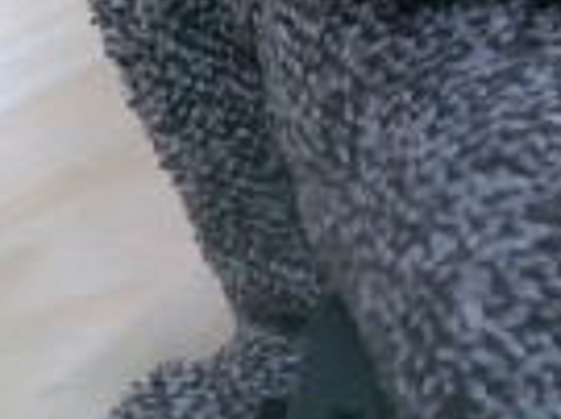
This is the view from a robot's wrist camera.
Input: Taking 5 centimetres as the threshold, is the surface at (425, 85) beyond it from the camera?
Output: Yep
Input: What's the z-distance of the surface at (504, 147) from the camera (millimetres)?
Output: It's about 79 millimetres away.
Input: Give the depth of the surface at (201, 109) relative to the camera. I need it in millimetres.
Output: That's 104 millimetres.
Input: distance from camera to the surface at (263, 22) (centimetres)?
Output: The surface at (263, 22) sits about 9.5 centimetres away.
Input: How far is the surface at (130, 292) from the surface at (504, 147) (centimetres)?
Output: Just about 10.8 centimetres.
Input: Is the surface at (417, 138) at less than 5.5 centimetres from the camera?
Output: Nope
